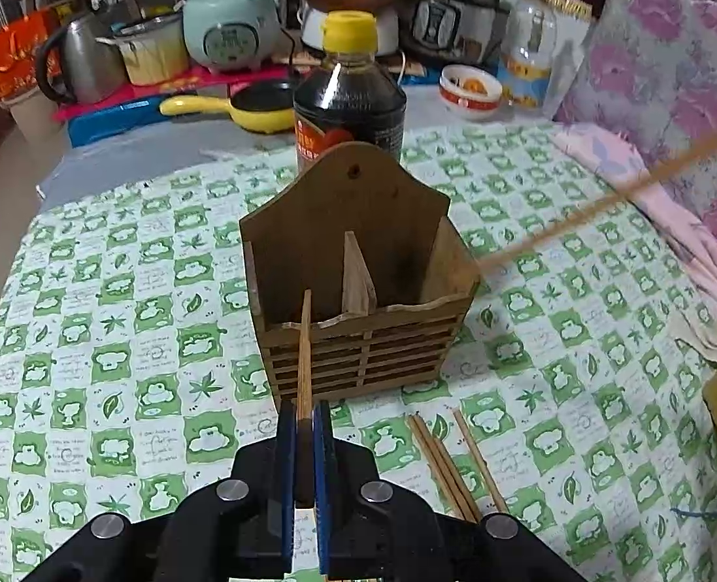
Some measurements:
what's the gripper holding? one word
Chopstick
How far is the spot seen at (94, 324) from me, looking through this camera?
about 0.35m
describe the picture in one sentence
A gripper works in front of a wooden caddy on a green and white patterned tablecloth, with a dark bottle and kitchen items behind it.
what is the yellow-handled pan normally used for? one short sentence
It's used for frying food.
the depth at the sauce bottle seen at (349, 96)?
about 0.22m
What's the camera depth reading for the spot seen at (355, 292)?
about 0.26m
